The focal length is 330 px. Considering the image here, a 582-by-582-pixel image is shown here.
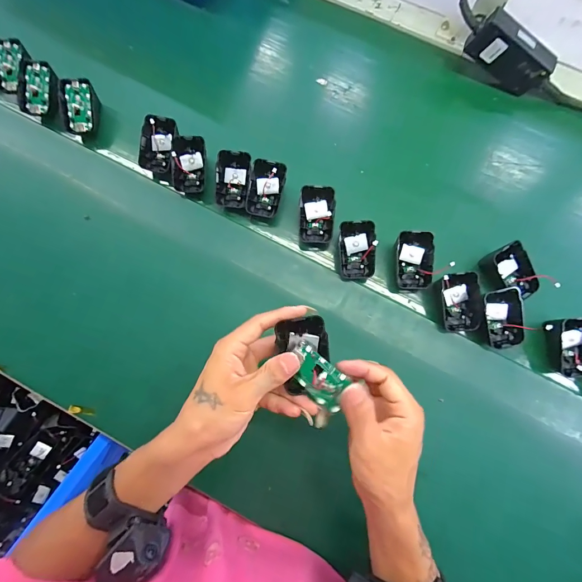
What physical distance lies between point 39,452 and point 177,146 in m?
0.543

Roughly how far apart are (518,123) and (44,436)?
2.964 ft

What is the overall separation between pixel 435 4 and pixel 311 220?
420 mm

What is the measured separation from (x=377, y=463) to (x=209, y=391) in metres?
0.147

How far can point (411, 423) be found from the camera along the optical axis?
0.274m

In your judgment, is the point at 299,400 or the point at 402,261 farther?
the point at 402,261

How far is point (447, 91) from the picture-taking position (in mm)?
514

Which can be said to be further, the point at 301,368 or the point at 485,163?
the point at 485,163

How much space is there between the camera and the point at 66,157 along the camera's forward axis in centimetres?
44.1

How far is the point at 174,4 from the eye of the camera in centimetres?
50.3

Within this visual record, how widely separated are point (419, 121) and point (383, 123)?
54 millimetres

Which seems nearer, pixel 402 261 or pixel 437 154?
pixel 402 261

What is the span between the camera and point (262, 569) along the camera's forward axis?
0.962ft

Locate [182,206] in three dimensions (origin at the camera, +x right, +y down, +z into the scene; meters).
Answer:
(-0.147, -0.115, 0.449)

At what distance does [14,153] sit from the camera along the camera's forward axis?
0.447 m

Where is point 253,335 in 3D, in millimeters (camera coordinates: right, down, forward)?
(-33, 39, 291)

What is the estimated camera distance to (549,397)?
0.389 metres

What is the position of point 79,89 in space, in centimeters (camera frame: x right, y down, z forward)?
(-28.7, -27.3, 44.5)

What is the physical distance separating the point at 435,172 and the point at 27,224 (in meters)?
0.595

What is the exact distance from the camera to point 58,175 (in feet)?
1.469

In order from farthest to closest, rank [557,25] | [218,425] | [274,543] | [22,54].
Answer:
[557,25] → [22,54] → [274,543] → [218,425]

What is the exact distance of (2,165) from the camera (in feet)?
1.469

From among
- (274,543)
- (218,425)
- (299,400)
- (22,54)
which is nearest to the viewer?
(218,425)
